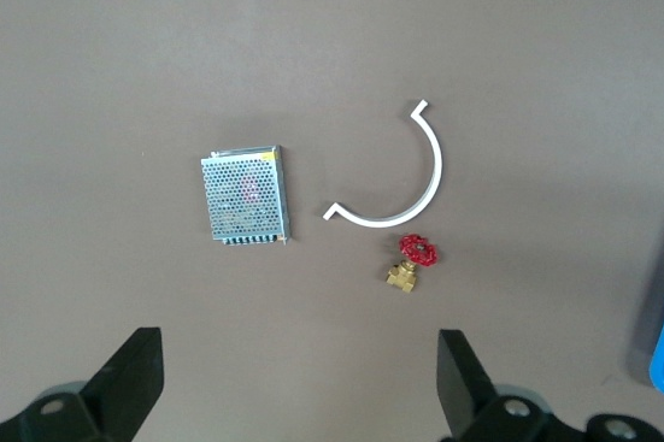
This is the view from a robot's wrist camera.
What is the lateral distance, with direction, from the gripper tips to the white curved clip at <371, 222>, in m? Probably 0.06 m right.
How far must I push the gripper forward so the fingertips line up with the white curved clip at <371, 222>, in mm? 442 mm more.
